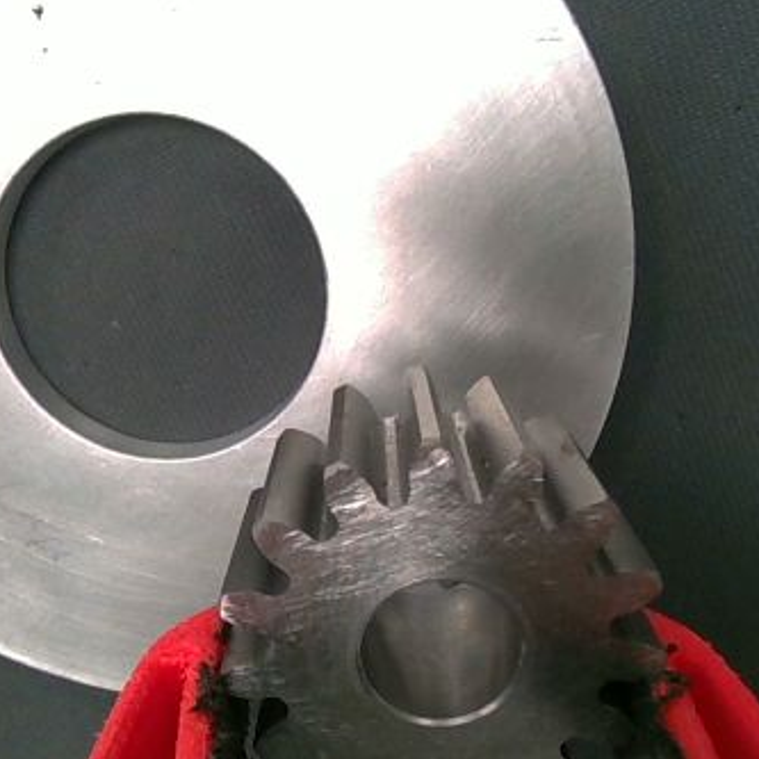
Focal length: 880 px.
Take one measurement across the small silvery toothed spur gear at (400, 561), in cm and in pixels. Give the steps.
Real span ≈ 4.0 cm
Edges: (286, 433), (563, 745)
Span in the image = sqrt((563 - 286)^2 + (745 - 433)^2) = 417 px
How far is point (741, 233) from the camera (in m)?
0.13
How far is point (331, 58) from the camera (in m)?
0.12
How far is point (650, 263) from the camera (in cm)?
12.8
